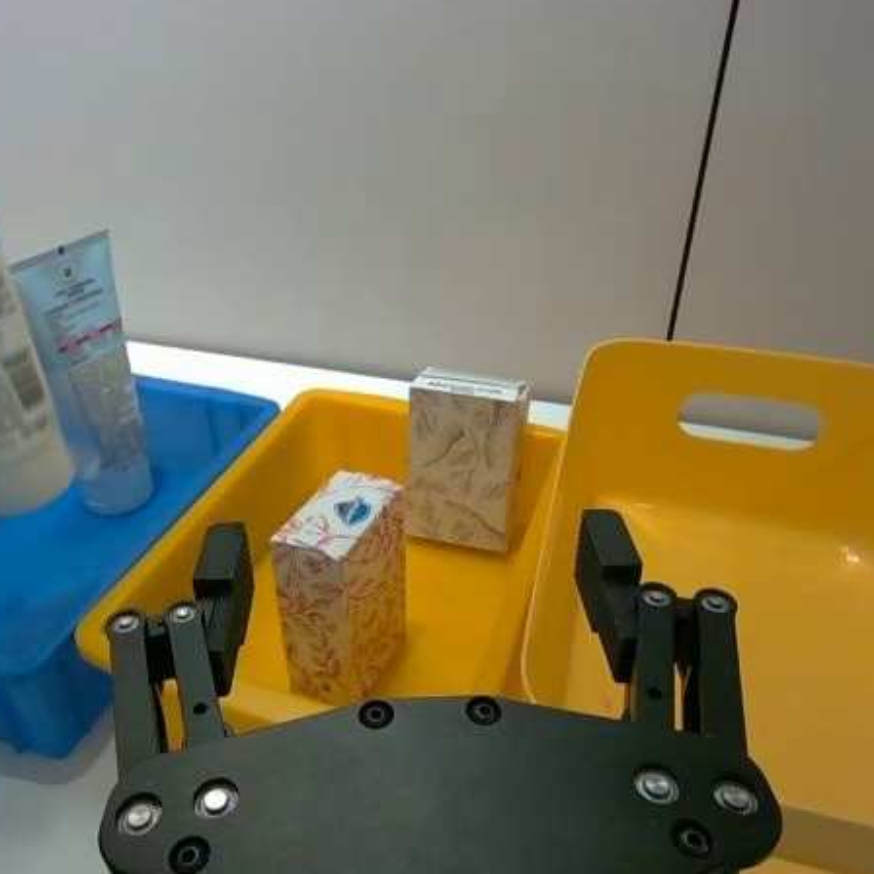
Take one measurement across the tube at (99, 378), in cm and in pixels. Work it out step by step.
Actual size ≈ 16.8 cm
Edge pixels: (58, 249), (140, 503)
Size in the image = √((140 - 58)² + (503 - 249)²) = 267 px
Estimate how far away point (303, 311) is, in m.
0.675
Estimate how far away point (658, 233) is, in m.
0.548
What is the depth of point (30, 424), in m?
0.355
